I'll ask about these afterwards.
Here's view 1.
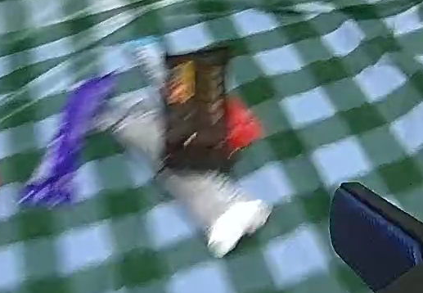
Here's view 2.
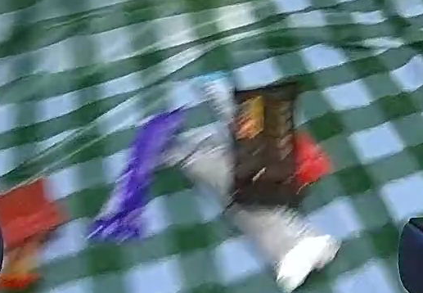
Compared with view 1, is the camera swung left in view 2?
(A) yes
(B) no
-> A
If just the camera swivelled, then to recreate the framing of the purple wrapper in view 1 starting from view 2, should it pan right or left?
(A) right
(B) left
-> A
